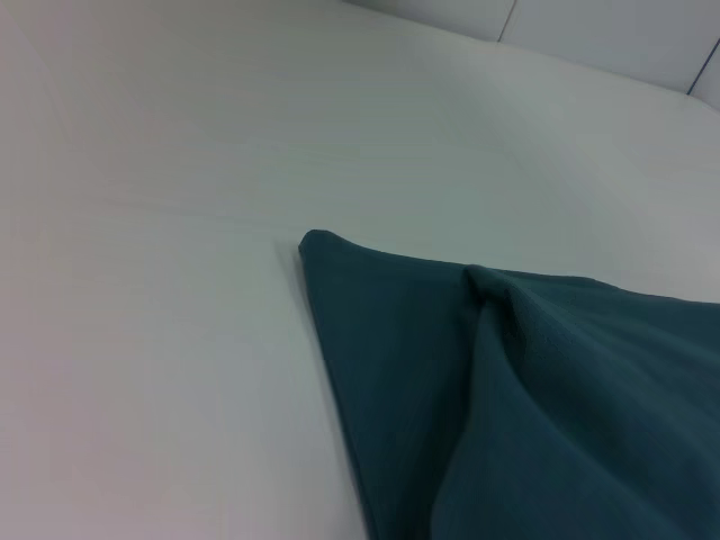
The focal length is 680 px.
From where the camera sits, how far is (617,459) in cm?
28.8

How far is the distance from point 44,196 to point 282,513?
7.82 inches

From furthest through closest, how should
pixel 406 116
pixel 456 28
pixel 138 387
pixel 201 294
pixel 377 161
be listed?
pixel 456 28
pixel 406 116
pixel 377 161
pixel 201 294
pixel 138 387

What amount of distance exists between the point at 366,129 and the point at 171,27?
19.9 centimetres

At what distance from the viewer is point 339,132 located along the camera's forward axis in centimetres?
51.8

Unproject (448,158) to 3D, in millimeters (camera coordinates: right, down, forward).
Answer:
(76, -93, 546)

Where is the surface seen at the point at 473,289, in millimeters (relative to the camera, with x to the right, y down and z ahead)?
(66, 8, 377)

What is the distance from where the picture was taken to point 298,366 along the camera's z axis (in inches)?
11.25

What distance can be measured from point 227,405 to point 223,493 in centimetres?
3.9

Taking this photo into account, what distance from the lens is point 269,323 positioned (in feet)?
0.99

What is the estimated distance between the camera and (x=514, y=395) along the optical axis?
0.31m

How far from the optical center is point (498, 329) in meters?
0.35

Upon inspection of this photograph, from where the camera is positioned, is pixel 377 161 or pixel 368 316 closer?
pixel 368 316

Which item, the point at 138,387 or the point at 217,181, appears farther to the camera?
the point at 217,181

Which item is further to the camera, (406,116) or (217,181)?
(406,116)

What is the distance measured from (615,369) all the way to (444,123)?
33.5cm

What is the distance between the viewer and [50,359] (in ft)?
0.81

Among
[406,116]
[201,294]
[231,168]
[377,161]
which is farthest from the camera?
[406,116]

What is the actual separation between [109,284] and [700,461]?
0.26 meters

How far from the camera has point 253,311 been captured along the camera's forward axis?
12.07 inches

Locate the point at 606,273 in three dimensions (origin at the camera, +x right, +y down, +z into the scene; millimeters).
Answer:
(168, -1, 456)

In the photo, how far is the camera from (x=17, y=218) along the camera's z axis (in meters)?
0.31

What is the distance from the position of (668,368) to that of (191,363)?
0.26 meters
